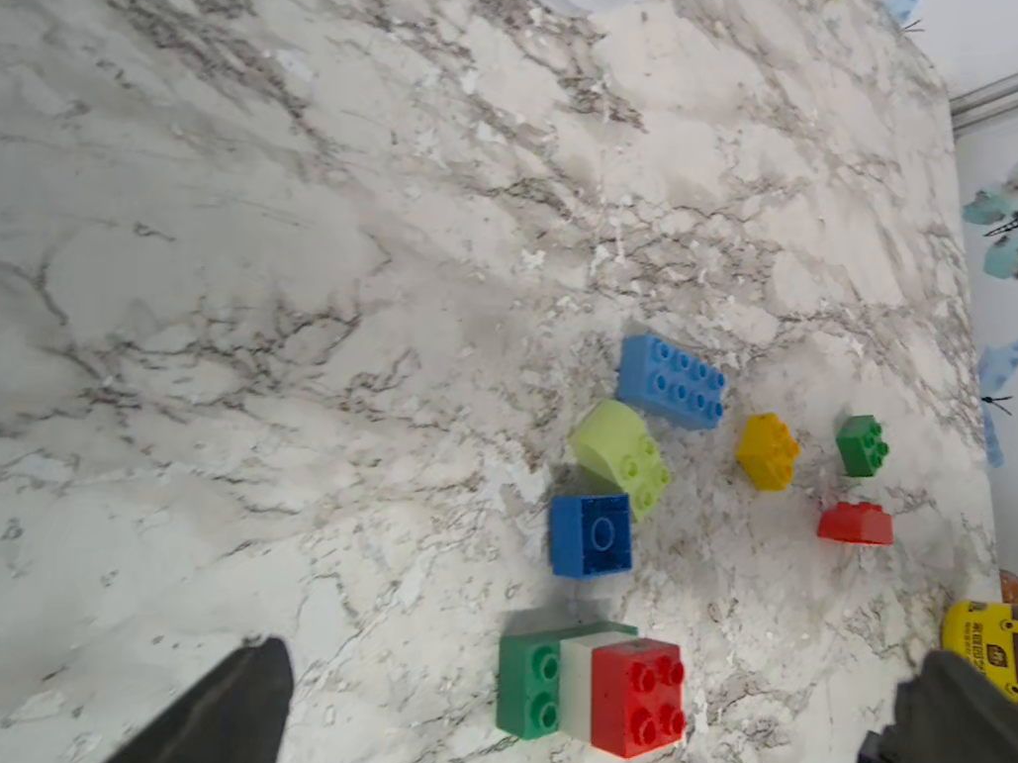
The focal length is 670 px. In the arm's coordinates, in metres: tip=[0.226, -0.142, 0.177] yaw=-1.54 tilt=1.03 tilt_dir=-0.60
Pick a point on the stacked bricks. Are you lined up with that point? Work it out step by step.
Stacked bricks: pixel (636, 693)
Spot straight below the gripper: (215, 589)
Error right in the image ≈ 0.132 m
Error up in the image ≈ -0.038 m
Image right, in the arm's axes = (cos(yaw), sin(yaw)) = (cos(-1.54), sin(-1.54)) = (0.031, -1.000)
Image up, in the arm's axes = (-sin(yaw), cos(yaw)) = (1.000, 0.031)
Move = error right × image right + error up × image up = 0.132 × (0.031, -1.000) + (-0.038) × (1.000, 0.031) = (-0.034, -0.133) m
Target = tip + move = (0.226, -0.142) + (-0.034, -0.133) = (0.192, -0.275) m
Length of the move = √((-0.034)² + (-0.133)²) = 0.137 m
Lined up (within 0.02 m)? 0.137 ≥ 0.02, so no
